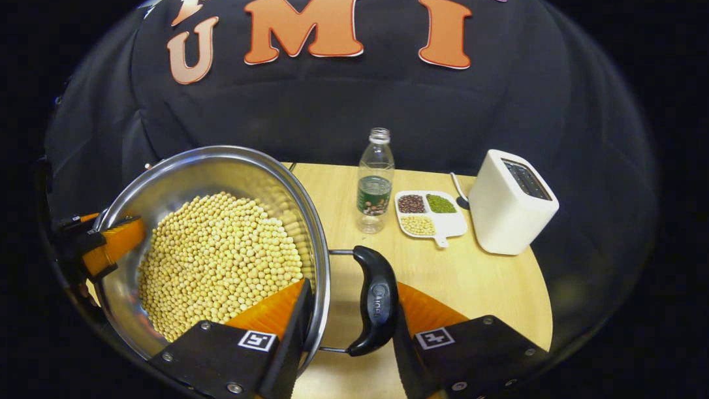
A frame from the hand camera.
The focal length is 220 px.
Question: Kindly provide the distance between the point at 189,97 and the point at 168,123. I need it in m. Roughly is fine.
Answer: 0.17 m

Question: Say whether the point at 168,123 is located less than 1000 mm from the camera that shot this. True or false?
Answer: true

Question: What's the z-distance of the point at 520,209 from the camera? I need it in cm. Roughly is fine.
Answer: 19 cm

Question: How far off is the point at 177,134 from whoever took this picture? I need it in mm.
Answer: 597 mm

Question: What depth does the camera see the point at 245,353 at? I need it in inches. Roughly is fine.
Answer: 2 in

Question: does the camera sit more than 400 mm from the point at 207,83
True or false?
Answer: true

